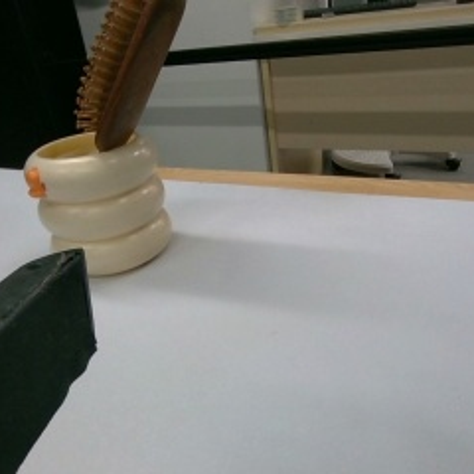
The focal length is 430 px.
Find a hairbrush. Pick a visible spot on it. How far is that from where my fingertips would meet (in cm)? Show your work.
Where the fingertips would meet: at (287, 261), depth ≈ 11.2 cm
Hairbrush: at (133, 42), depth ≈ 26.9 cm
Forward = object depth - fingertip depth = 26.9 - 11.2 = 15.7 cm
Right of the fingertips ≈ -8.4 cm
Down from the fingertips ≈ -12.9 cm
Total distance = √(forward² + right² + down²) = √(15.7² + (-8.4)² + (-12.9)²) = 22.0 cm
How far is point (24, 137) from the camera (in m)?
1.558
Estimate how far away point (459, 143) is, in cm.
134.3
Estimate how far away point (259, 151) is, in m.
1.601
